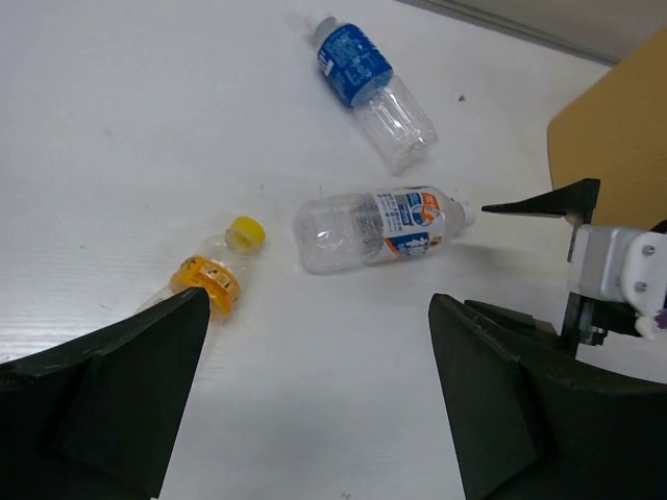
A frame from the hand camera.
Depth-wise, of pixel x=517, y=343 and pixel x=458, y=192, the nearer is pixel x=517, y=343.
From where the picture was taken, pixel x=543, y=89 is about 62 cm away.
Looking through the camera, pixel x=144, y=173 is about 39 cm away.
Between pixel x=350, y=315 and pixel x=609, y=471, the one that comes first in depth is pixel x=609, y=471.
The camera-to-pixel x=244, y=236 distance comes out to 37 cm.
